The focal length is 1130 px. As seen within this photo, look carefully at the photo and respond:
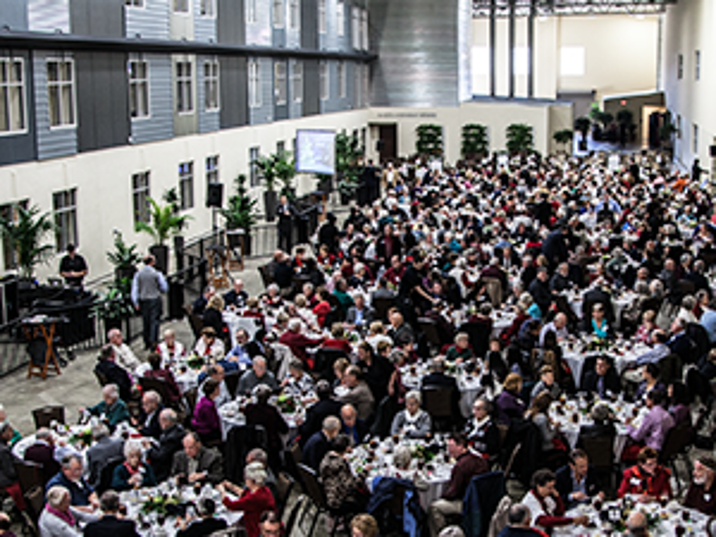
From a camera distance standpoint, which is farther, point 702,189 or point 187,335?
point 702,189

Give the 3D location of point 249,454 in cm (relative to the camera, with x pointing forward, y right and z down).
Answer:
(1189, -115, 197)

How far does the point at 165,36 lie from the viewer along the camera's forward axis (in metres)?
31.4

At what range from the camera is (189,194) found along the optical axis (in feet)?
110

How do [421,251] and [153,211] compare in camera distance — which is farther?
[153,211]

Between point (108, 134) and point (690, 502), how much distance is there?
20521mm

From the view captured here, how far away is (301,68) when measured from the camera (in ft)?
147

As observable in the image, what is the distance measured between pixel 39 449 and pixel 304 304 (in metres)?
6.82

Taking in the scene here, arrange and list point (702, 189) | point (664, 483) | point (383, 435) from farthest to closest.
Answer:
1. point (702, 189)
2. point (383, 435)
3. point (664, 483)

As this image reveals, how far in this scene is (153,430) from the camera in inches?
500

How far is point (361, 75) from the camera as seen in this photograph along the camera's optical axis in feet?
175

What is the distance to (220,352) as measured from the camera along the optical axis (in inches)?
624

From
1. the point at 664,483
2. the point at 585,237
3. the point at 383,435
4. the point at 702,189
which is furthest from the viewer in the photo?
the point at 702,189

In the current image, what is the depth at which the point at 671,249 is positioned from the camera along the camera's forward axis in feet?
68.7

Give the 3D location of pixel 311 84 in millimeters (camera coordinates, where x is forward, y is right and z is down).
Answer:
(45775, -1848, -7300)

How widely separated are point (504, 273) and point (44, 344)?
8480 mm

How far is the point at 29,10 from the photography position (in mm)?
24186

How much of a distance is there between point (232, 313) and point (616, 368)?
6405 mm

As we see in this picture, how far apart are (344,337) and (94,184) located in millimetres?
13295

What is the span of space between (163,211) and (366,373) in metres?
15.2

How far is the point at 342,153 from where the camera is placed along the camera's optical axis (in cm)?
4213

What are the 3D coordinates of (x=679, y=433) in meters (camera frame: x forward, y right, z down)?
(12.36, 3.54, 1.82)
